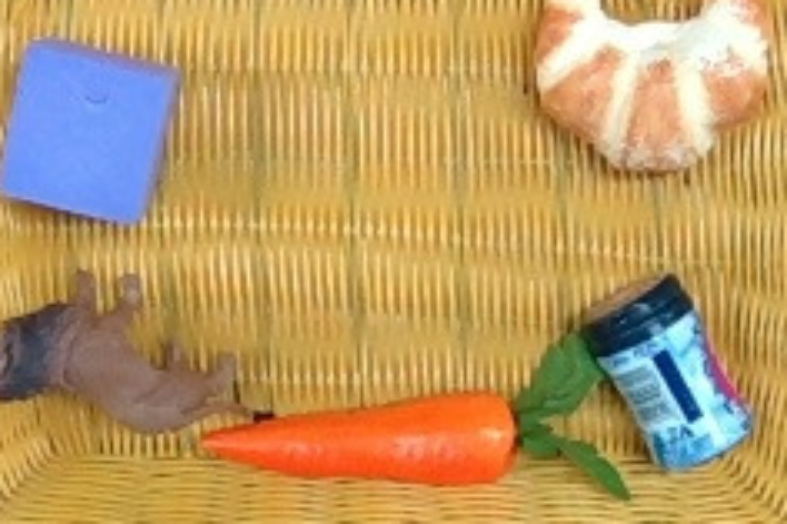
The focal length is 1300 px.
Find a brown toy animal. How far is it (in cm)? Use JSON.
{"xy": [95, 368], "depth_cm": 55.3}
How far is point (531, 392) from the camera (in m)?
0.595
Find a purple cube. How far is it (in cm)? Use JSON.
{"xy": [91, 125], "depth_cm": 52.1}
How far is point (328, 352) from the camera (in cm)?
60.3
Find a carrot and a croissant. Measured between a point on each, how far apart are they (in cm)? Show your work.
Carrot: pixel (371, 445), depth ≈ 58.3 cm
Croissant: pixel (651, 68), depth ≈ 53.8 cm
Difference in the image plane ≈ 19.8 cm
Depth difference = 58.3 − 53.8 = 4.5 cm
Distance = √(difference in the image plane² + depth difference²) = √(19.8² + 4.5²) = 20.3 cm
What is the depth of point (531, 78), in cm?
58.0
